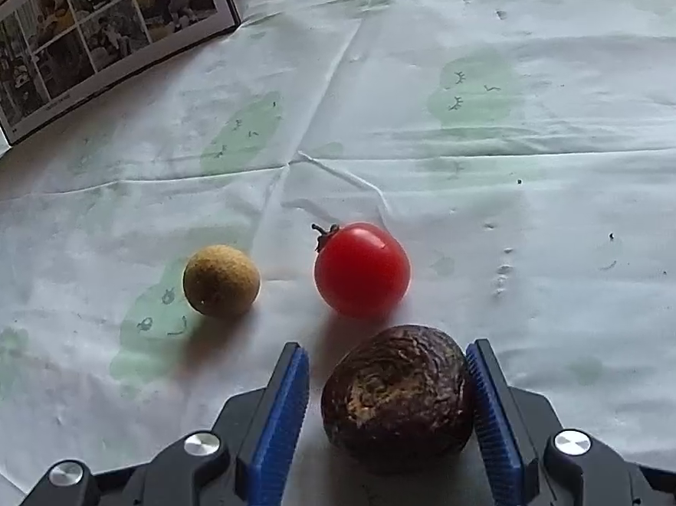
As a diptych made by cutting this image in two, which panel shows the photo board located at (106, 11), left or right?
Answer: Left.
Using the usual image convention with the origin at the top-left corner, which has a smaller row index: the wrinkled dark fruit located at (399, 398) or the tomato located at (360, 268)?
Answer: The tomato.
